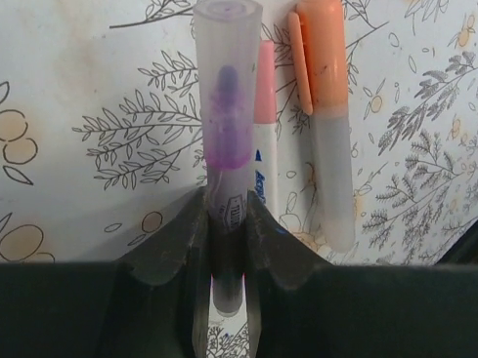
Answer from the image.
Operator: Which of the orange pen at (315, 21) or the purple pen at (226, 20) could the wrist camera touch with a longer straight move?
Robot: the orange pen
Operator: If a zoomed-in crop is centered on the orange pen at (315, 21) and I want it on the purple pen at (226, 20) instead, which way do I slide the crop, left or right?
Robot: left
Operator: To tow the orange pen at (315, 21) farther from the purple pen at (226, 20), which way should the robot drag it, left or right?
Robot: right
